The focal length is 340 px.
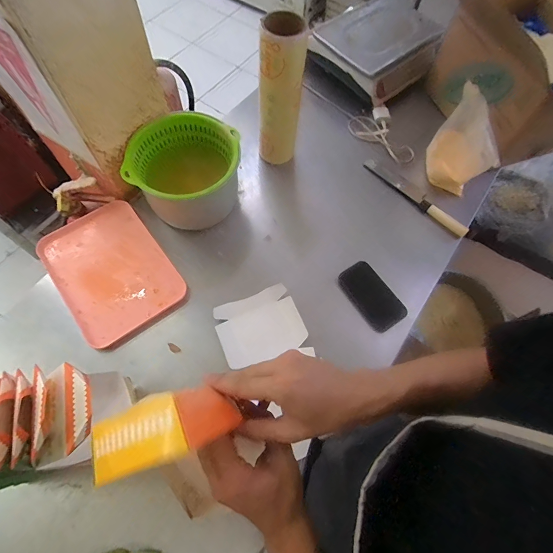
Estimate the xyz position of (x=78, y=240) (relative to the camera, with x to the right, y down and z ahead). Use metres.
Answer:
(-0.448, -0.081, 0.777)

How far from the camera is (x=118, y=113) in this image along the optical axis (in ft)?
2.25

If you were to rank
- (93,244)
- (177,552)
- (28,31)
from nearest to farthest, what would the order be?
(28,31) → (177,552) → (93,244)

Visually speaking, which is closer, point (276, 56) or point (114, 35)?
point (114, 35)

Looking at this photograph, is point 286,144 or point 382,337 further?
point 286,144

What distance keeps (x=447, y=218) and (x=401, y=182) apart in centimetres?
15.5

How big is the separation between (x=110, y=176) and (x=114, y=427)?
0.62 m

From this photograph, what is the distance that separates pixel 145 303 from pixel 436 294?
1139 mm

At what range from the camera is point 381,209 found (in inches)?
35.20

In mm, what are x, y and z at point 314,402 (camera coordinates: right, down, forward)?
(35, 115, 313)

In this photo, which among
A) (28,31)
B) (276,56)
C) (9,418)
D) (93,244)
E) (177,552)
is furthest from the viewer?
(93,244)

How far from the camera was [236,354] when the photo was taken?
0.68 metres

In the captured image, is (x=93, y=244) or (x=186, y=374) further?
(x=93, y=244)

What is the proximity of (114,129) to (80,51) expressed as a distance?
0.15 metres

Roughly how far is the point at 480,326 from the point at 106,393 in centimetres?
138.7

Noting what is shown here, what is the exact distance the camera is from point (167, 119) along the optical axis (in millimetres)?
764

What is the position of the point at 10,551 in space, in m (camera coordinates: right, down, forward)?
(-0.428, 0.444, 0.553)

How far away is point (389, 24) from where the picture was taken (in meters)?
1.09

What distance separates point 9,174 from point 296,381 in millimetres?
1808

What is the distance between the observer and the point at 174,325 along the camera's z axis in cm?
70.6

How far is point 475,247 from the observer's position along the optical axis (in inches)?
53.36

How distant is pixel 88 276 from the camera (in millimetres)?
743

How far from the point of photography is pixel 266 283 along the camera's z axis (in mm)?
773
